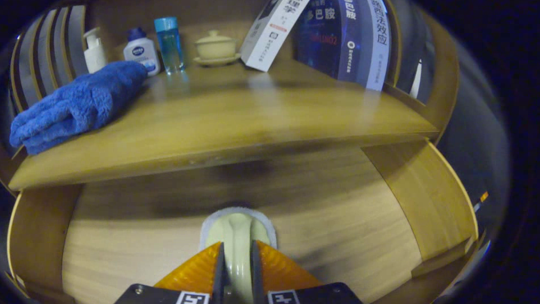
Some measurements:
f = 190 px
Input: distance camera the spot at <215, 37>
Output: Roughly 24.1 cm.
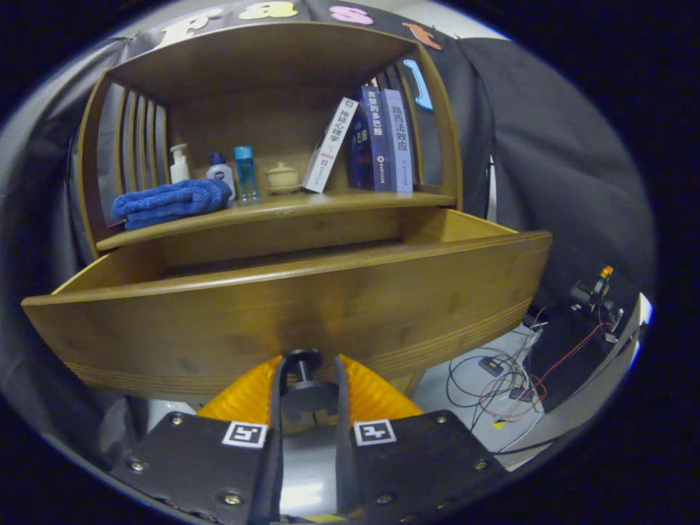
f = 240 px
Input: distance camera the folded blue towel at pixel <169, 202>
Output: Roughly 24.8 cm.
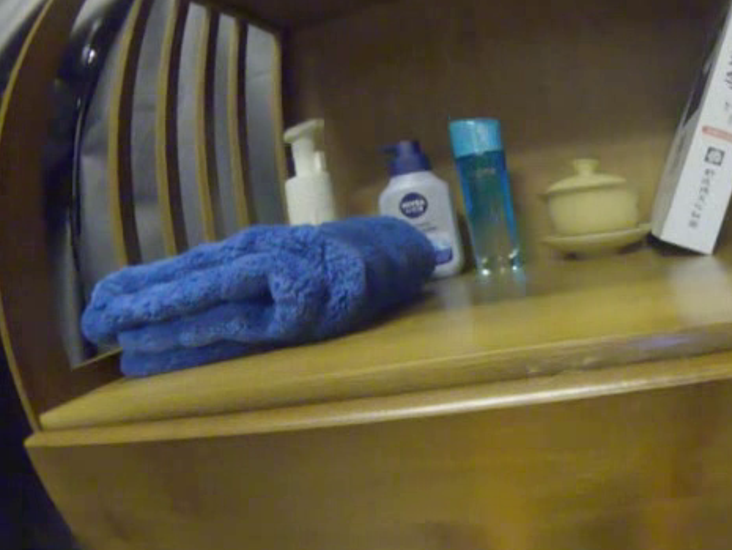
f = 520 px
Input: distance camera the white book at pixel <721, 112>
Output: Roughly 23.9 cm.
